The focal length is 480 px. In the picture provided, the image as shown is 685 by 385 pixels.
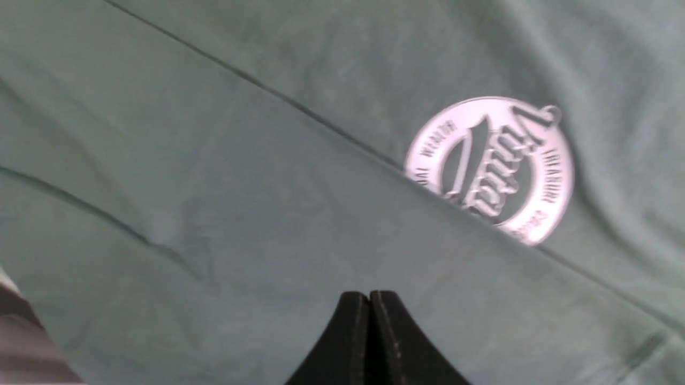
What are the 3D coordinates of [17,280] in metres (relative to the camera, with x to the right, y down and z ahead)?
(-0.197, 0.047, 0.285)

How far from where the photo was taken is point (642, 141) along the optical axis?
0.820 ft

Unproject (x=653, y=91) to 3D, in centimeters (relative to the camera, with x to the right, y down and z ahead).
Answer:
(15.3, -5.6, 24.8)

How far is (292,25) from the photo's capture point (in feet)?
0.849

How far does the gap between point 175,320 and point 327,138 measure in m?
0.135

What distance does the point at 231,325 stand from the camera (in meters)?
0.272

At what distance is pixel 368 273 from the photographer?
0.846 ft

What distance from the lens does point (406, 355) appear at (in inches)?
3.32

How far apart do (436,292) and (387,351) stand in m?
0.174

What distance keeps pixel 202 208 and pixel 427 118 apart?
0.130 m

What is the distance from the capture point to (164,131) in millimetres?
268

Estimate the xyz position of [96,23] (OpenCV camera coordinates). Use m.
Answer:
(-0.145, -0.100, 0.274)

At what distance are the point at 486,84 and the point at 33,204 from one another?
10.32 inches

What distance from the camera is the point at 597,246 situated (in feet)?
0.831

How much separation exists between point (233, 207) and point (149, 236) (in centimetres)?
5.0

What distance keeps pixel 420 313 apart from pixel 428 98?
0.374 feet

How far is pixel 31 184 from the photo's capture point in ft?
0.916

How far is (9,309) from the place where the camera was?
1.509ft
